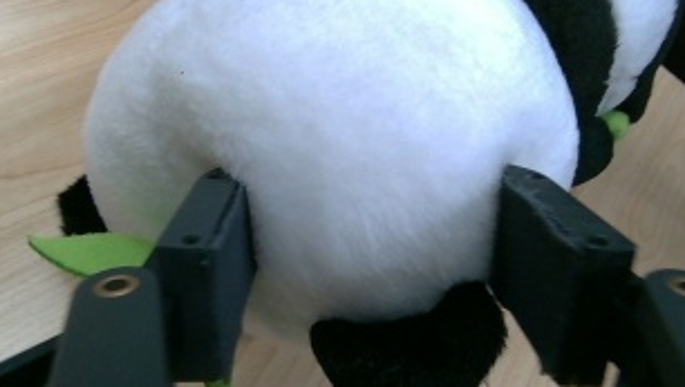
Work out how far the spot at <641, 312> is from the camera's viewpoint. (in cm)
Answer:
The depth of the spot at <641, 312> is 6.9 centimeters.
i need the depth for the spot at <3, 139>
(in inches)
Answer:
Looking through the camera, the spot at <3, 139> is about 6.7 inches away.
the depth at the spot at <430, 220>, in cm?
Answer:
From the lens, the spot at <430, 220> is about 8.8 centimeters away.
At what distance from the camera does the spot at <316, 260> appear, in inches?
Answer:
In camera coordinates, the spot at <316, 260> has a depth of 4.1 inches.
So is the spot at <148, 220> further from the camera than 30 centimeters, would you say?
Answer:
No.
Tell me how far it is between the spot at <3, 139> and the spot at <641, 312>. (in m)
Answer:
The segment joining the spot at <3, 139> and the spot at <641, 312> has a length of 0.198 meters.
